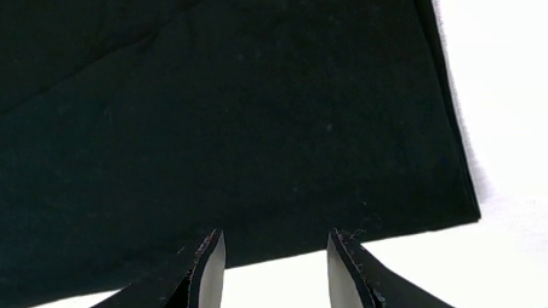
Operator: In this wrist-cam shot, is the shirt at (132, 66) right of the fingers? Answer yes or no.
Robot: no
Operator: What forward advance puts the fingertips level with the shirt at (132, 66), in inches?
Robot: The shirt at (132, 66): 4.7 inches.
